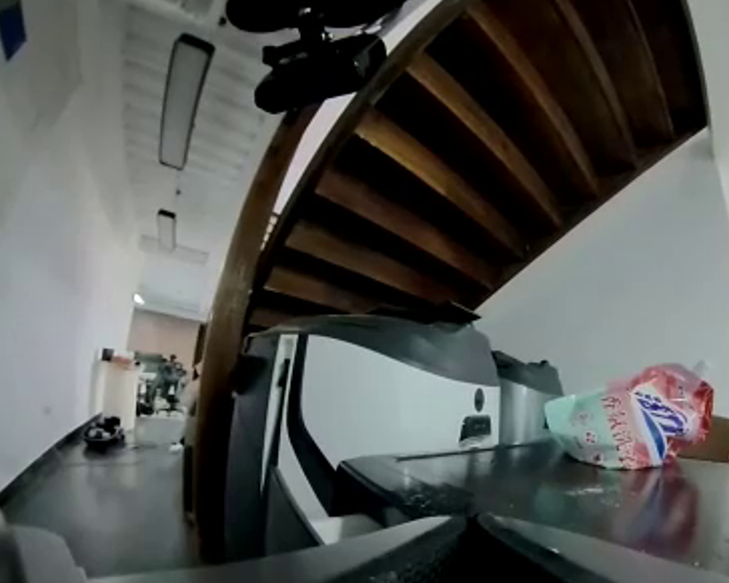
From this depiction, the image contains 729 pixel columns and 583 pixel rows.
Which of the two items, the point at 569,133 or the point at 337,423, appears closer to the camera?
the point at 337,423

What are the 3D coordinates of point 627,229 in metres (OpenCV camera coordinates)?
(1.434, -0.440, 1.322)

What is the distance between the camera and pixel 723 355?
2.387ft

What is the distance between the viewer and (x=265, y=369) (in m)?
0.780

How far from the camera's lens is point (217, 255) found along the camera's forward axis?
5420mm

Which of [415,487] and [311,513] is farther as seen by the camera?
[311,513]

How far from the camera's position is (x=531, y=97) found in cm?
111.8

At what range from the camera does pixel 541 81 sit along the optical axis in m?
1.136

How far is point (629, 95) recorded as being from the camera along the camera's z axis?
1.093 meters

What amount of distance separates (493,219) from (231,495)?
1.706m

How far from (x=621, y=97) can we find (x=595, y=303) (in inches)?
45.46

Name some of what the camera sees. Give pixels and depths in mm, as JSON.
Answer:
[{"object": "wooden staircase", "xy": [487, 111], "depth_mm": 1281}, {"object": "colourful detergent bag", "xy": [637, 419], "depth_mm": 272}]

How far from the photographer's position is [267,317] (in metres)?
1.888

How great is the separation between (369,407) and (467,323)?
12.63 inches

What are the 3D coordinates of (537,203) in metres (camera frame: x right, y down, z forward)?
(0.903, -0.525, 1.492)

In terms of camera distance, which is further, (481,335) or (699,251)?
(699,251)

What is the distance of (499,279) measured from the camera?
6.411ft

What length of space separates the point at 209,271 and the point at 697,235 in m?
6.434
